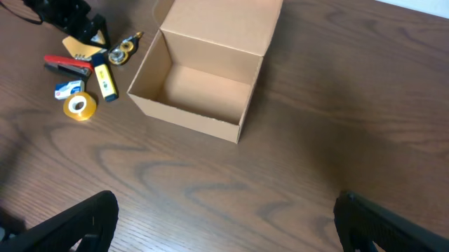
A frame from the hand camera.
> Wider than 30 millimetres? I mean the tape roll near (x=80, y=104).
yes
